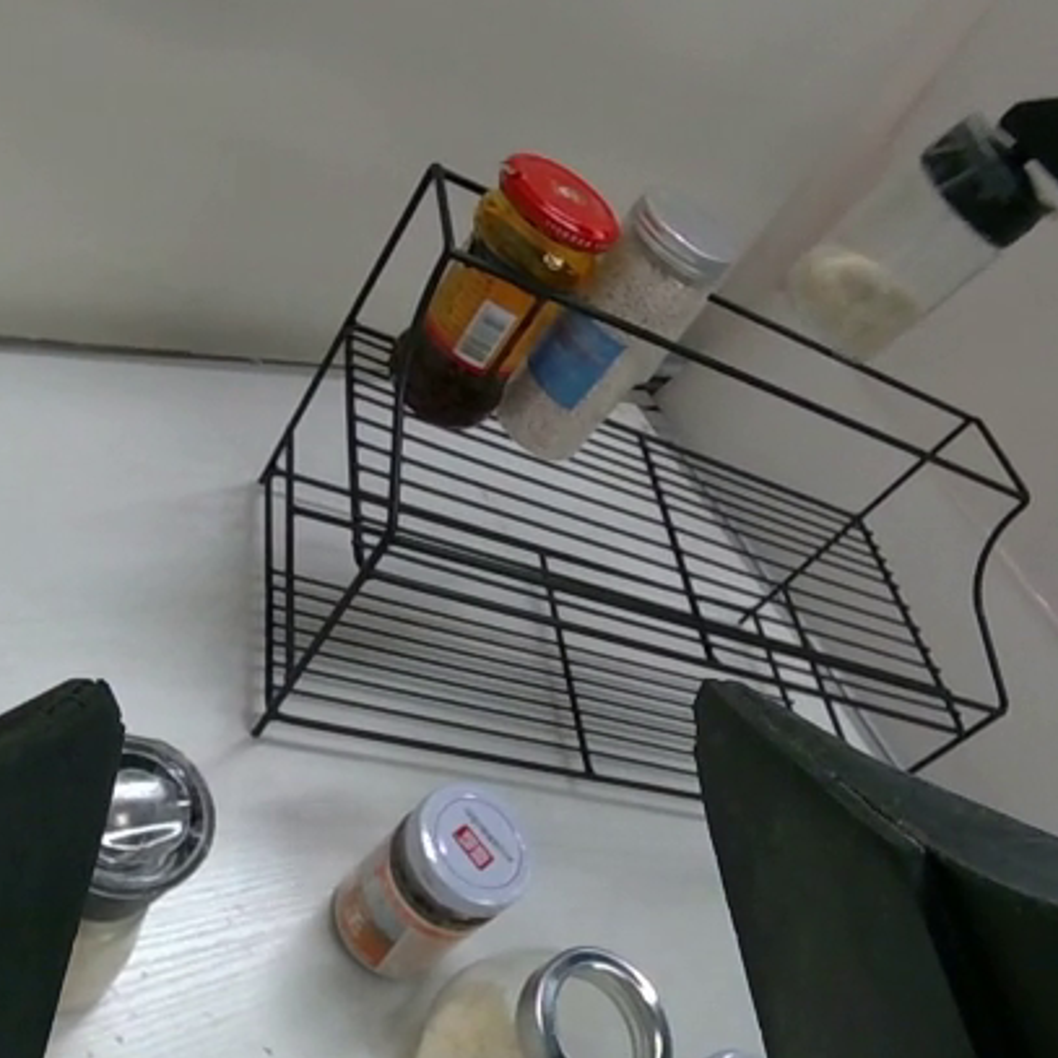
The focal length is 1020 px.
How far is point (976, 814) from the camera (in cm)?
9.2
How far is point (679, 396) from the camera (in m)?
1.092
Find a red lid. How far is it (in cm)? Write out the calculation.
Location: (549, 196)
Edges: (502, 165), (614, 240)
Apparent span = √((614 - 502)² + (240 - 165)²) = 135 px
Real span ≈ 6.3 cm
Distance from the camera = focal length · real span / apparent span = 1020 · 6.3 / 135 = 47.6 cm
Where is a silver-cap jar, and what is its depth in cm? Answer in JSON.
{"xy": [451, 866], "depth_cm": 44.2}
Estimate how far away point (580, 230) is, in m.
0.473
